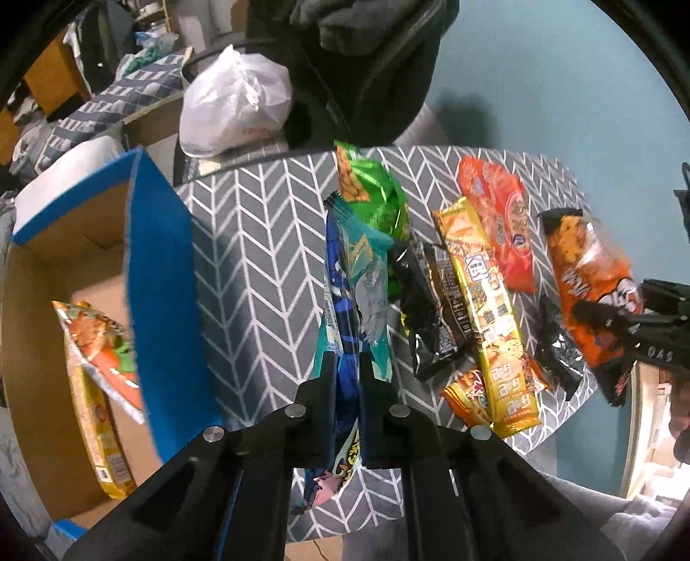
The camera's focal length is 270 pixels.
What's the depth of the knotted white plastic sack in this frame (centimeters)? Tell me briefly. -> Roughly 38.4 centimeters.
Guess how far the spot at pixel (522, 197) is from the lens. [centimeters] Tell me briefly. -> Approximately 22.9 centimeters.
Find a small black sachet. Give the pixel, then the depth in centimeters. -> (556, 350), 21.5 centimeters
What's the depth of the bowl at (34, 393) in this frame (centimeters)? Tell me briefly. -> I can't spot any bowl.
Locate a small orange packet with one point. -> (468, 389)
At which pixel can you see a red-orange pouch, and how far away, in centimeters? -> (500, 220), 23.9 centimeters
